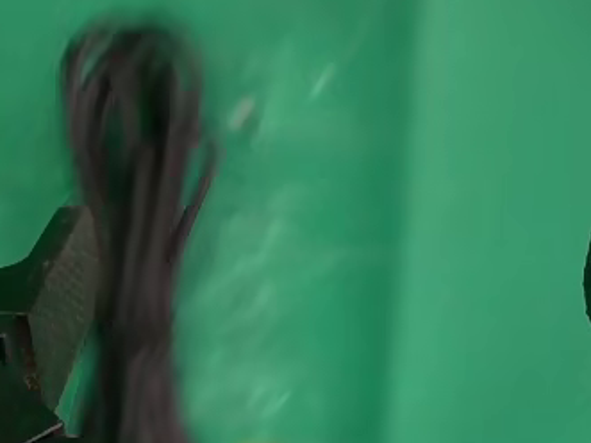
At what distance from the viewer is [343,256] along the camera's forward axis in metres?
0.239

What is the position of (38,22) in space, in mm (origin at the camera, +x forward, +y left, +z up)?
(230, 77, 60)

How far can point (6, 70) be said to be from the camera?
0.764ft

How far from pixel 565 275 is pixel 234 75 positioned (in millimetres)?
118

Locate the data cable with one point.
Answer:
[140, 265]

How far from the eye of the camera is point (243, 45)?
0.229 m

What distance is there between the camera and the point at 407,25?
0.227 m

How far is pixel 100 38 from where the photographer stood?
0.230m

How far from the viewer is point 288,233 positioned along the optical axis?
0.238 metres

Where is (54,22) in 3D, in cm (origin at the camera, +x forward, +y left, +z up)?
(23.0, 7.2, 6.0)

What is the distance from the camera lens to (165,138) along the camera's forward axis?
9.10 inches

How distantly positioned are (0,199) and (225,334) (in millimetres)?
81

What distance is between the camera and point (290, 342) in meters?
0.245

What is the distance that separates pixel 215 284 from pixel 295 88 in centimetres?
6.5

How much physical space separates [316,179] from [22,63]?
0.313 ft
